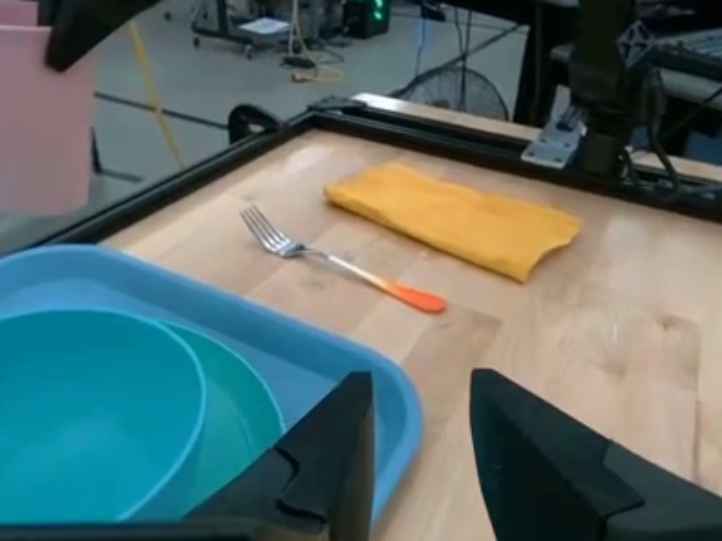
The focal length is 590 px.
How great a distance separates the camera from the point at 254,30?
16.113 feet

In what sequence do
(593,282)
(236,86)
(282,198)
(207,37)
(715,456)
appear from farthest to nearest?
(207,37), (236,86), (282,198), (593,282), (715,456)

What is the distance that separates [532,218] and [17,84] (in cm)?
46.1

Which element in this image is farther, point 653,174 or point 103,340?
point 653,174

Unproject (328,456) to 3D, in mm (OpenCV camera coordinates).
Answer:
(-4, 23, 72)

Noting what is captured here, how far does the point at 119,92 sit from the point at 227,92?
67.0 centimetres

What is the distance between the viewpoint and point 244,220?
1.916ft

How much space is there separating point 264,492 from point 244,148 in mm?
672

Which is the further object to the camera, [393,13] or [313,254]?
[393,13]

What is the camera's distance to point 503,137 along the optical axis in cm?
77.1

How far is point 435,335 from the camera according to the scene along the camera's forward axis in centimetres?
44.7

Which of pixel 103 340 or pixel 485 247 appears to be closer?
pixel 103 340

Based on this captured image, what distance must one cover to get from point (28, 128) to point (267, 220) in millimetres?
284

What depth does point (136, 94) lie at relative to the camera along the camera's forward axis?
3755 millimetres

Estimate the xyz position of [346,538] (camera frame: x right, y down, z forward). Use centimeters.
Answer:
(-0.2, 3.2, 7.0)

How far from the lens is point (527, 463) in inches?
3.02

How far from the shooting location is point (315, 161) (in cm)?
71.8

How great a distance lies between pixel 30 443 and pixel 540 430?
0.992 ft

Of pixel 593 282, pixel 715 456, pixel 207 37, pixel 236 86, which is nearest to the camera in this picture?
pixel 715 456

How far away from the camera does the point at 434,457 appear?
34.6 cm

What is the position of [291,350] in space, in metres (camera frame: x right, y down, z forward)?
(-0.047, 0.054, 0.403)

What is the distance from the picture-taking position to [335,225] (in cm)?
58.4

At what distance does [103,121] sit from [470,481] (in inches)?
140.81
